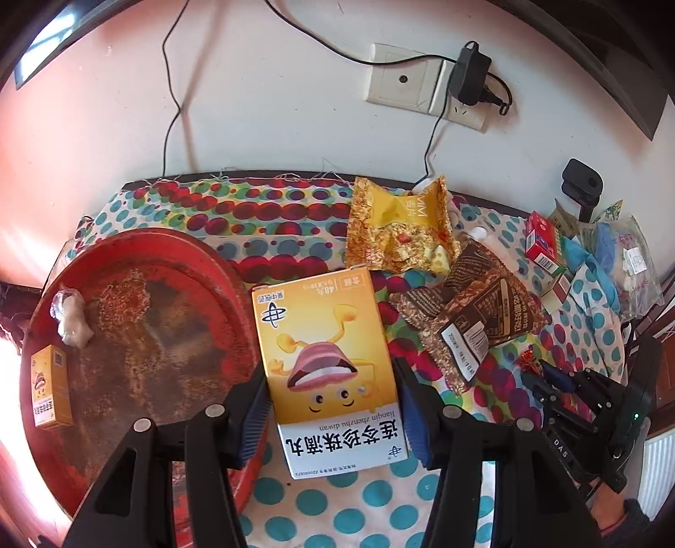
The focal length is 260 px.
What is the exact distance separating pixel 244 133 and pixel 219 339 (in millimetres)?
282

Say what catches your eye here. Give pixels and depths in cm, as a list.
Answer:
- red tray (139, 261): 24.2 cm
- yellow box (327, 358): 9.6 cm

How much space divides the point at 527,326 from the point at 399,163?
287mm

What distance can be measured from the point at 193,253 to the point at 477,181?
425mm

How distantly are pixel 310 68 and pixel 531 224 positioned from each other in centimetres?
40.5

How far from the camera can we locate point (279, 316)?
103 millimetres

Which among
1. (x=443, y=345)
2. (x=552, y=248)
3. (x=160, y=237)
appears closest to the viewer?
(x=443, y=345)

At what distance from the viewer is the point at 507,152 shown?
29.7 cm

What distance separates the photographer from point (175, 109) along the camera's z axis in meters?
0.249

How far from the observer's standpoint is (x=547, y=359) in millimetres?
226

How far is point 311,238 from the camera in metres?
0.283

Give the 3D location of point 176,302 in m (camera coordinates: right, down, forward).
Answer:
(-0.157, 0.011, 0.226)

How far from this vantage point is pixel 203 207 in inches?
11.76

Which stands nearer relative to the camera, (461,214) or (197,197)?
(197,197)

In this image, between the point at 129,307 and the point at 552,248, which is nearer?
the point at 129,307

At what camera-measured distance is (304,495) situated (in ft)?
0.500

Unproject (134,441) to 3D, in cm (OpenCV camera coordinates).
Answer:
(-5.8, 4.4, 4.9)

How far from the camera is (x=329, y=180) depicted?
345 millimetres
